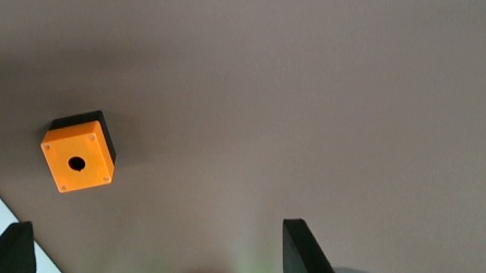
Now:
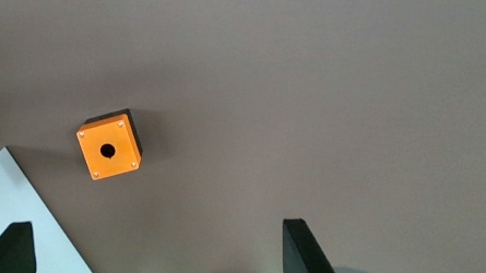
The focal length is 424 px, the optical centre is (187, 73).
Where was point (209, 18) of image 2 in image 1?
[199, 15]
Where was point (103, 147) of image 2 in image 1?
[71, 160]
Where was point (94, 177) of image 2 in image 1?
[61, 190]
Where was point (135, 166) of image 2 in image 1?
[108, 180]
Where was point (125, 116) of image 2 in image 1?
[97, 124]
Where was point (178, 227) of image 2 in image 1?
[151, 229]
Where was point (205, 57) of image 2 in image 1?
[192, 59]
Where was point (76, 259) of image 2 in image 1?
[42, 260]
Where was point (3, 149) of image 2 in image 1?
out of view
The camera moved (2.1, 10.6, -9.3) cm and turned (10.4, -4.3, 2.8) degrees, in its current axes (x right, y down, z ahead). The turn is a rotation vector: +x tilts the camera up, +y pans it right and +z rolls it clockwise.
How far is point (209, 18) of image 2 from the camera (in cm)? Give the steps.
In image 1: (199, 15)
Lens distortion: small
With the camera's turn undone = (199, 15) rotated by (-10.4, 4.3, -2.8) degrees = (230, 91)
Shift in y = 91 − 18 = 73 px
Pixels from centre = 91 − 73 = 18 px
Depth = (focal length × move down − pixels from centre × move ahead) ÷ shift = (424 × 10.6 − 18 × (-9.3)) ÷ 73 = (4494.4 − (-167.4)) ÷ 73 = 4661.8 ÷ 73 = 63.9 cm
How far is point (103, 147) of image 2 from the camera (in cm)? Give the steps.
In image 1: (71, 160)
Lens distortion: small
With the camera's turn undone = (71, 160) rotated by (-10.4, 4.3, -2.8) degrees = (106, 247)
Shift in y = 247 − 147 = 100 px
Pixels from centre = 247 − 73 = 174 px
Depth = (focal length × move down − pixels from centre × move ahead) ÷ shift = (424 × 10.6 − 174 × (-9.3)) ÷ 100 = (4494.4 − (-1618.2)) ÷ 100 = 6112.6 ÷ 100 = 61.1 cm
